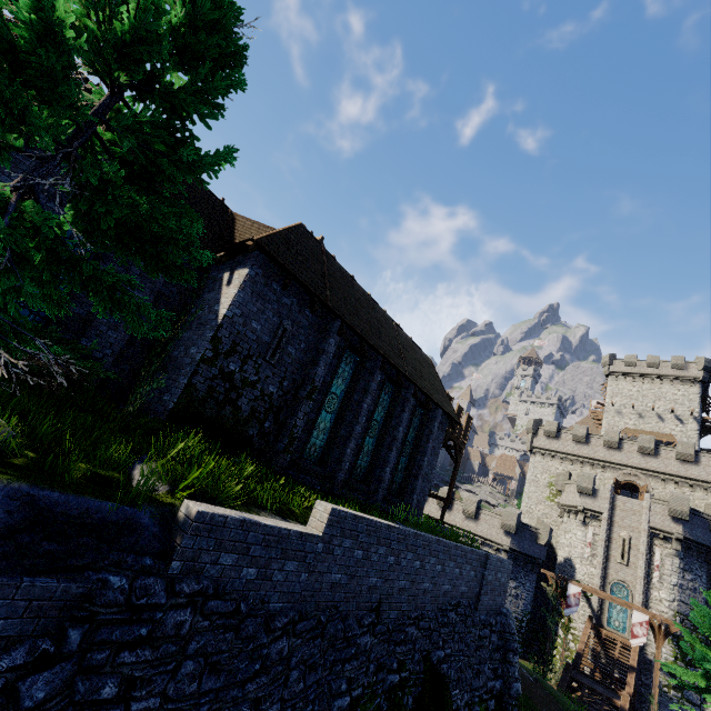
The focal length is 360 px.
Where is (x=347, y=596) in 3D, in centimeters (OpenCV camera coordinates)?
(-19, 558, 825)

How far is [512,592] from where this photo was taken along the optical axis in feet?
109

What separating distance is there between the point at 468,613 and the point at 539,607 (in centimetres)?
3032

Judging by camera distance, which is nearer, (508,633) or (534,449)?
(508,633)

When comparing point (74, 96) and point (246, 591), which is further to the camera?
point (246, 591)

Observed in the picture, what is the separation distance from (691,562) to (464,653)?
1232 inches

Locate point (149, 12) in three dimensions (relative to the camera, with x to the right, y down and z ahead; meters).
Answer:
(-2.47, -4.11, 4.26)

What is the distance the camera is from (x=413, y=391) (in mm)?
17422

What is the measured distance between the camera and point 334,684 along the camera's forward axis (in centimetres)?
766

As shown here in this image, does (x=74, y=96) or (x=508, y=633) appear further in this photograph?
(x=508, y=633)

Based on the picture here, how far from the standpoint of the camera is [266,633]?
6.56 meters

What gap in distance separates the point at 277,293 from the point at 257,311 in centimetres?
100

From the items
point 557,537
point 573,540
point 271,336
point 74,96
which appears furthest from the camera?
point 557,537

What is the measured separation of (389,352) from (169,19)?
41.3 feet

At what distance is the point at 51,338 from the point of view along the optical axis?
7668 mm

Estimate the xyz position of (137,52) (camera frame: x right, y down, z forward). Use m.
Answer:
(-2.85, -3.95, 4.64)

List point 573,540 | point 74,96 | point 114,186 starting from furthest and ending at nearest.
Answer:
point 573,540 → point 114,186 → point 74,96

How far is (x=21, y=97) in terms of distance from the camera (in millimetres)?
3506

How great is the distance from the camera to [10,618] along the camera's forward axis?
158 inches

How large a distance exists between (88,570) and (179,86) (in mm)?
7183

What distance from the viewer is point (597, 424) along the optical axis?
59.4m

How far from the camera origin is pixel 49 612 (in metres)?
4.27

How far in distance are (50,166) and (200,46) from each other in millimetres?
2848
